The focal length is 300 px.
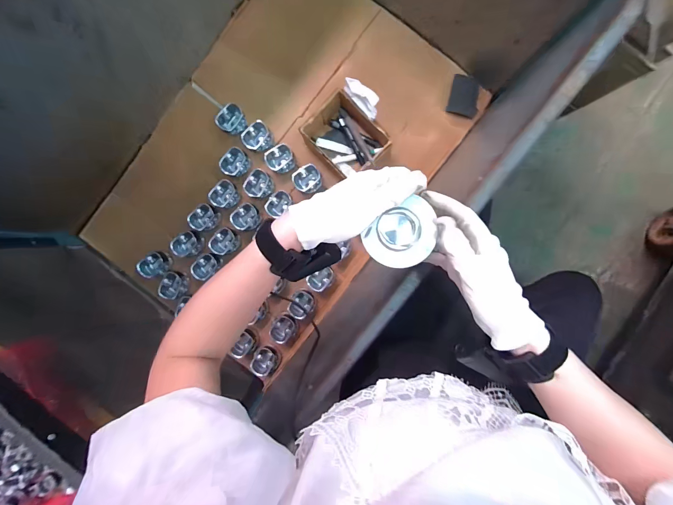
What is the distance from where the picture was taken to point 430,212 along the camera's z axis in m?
0.292

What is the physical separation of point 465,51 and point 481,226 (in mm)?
711

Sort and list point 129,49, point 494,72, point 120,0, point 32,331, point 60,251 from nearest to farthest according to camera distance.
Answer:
point 120,0
point 129,49
point 494,72
point 60,251
point 32,331

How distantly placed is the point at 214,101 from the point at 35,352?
99.7 cm

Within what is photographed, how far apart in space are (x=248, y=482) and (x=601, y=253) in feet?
4.232

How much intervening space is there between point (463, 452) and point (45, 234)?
1.047 meters

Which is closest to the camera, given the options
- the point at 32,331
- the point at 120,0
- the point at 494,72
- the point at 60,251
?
the point at 120,0

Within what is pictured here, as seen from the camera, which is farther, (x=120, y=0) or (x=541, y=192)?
(x=541, y=192)

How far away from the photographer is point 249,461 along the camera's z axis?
21.5 centimetres

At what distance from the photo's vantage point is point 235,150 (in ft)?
2.748

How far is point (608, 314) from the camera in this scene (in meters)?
1.030

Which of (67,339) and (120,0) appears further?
(67,339)

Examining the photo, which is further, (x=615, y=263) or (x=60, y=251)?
(x=615, y=263)

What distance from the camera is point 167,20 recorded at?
0.705m

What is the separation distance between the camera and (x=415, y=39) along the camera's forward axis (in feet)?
2.634

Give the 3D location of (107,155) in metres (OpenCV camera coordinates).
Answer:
(-0.617, -0.262, 0.808)

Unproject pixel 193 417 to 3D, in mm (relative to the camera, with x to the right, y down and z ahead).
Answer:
(-113, 130, 236)

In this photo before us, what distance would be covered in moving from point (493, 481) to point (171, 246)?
86.2cm

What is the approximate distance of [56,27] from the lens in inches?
20.84

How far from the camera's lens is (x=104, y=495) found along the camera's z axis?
0.205m

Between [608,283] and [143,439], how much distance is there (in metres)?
1.354

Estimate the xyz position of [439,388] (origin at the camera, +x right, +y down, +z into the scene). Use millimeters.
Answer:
(119, 157, 345)

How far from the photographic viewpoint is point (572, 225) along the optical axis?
1.040 m
